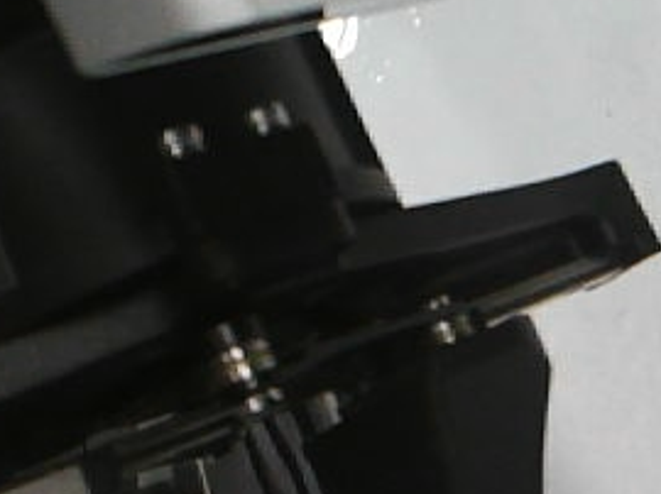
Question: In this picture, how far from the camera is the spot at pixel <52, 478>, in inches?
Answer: Around 5.7 in.

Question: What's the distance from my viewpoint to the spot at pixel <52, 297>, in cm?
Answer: Around 14.4 cm.

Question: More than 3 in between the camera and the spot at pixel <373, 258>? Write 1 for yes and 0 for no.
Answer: 1

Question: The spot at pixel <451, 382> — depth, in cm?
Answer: Around 17.1 cm.

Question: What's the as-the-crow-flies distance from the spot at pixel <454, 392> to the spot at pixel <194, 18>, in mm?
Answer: Around 86 mm.

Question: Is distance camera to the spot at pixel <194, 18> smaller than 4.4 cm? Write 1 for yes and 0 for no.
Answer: 0

